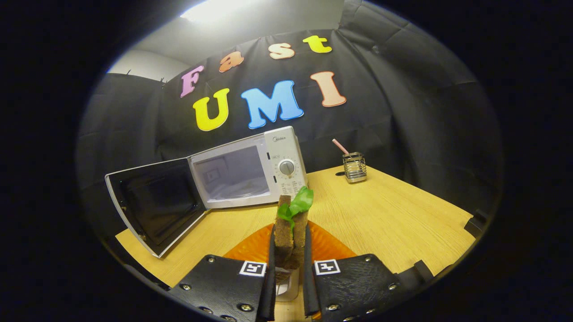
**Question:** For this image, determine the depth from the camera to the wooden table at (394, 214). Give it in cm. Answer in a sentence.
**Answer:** The range from the camera to the wooden table at (394, 214) is 21.9 cm.

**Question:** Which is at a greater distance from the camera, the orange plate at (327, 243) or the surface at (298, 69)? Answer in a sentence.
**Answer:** In this photo, of the orange plate at (327, 243) and the surface at (298, 69), the more distant one is the surface at (298, 69).

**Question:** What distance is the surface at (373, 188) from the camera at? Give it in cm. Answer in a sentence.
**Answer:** From the viewpoint of this photo, the surface at (373, 188) is 38.4 cm away.

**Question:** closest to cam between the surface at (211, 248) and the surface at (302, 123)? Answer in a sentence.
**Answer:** When the surface at (211, 248) and the surface at (302, 123) are compared by distance to the camera, the closer is the surface at (211, 248).

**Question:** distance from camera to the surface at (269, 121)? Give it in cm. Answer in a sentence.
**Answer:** The range from the camera to the surface at (269, 121) is 82.2 cm.

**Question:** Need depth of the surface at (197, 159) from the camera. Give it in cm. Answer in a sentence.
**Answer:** Looking through the camera, the surface at (197, 159) is about 43.4 cm away.

